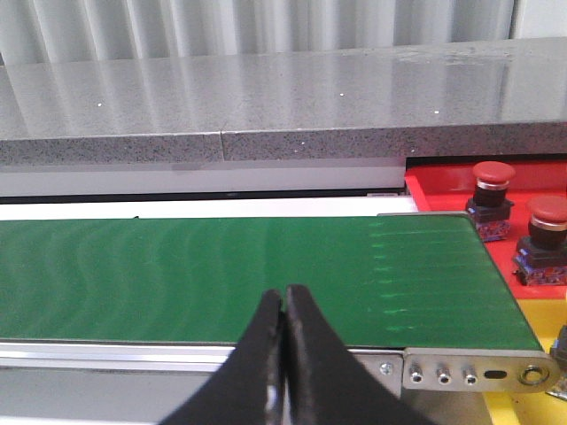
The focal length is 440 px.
shallower of the surface at (52, 277) and the surface at (160, 120):
The surface at (52, 277).
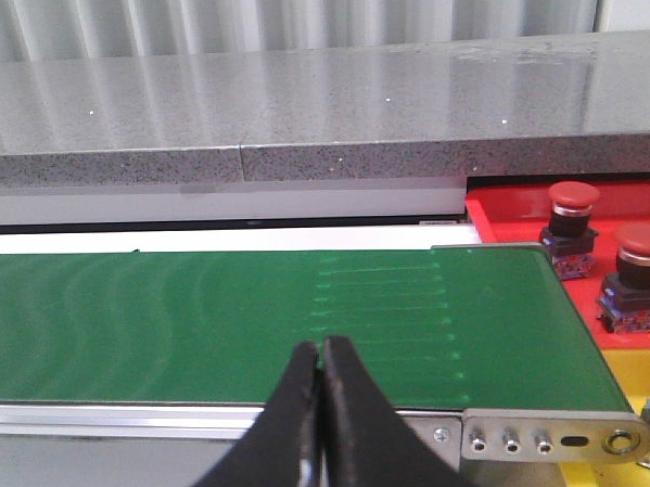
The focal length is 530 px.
shallower of the surface at (639, 475) and the red tray at (515, 219):
The surface at (639, 475).
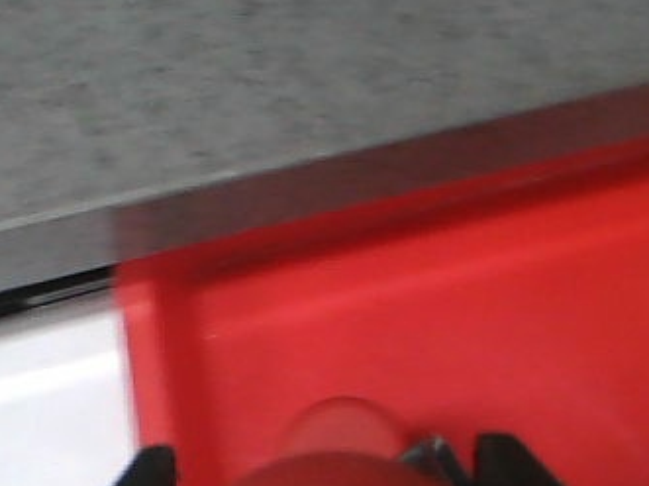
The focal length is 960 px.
shallower of the surface at (442, 16) and the surface at (524, 302):
The surface at (442, 16).
